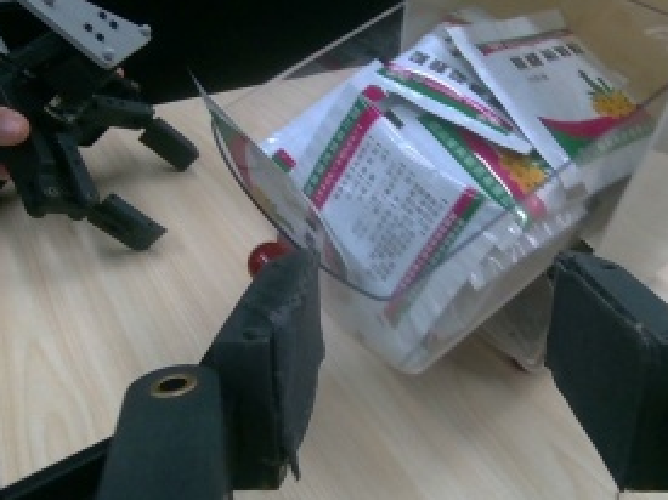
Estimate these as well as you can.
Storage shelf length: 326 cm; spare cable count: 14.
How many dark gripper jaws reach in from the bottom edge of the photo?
Two dark gripper jaws reach in from the bottom edge.
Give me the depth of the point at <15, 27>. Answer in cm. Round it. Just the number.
33
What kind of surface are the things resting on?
They are on a light-coloured surface with a wood grain.
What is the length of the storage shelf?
The storage shelf is 326 cm long.
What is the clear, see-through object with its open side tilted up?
It is a clear plastic container filled with printed packets.
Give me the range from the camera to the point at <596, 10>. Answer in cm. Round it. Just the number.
22
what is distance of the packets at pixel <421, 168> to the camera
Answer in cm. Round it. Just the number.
18
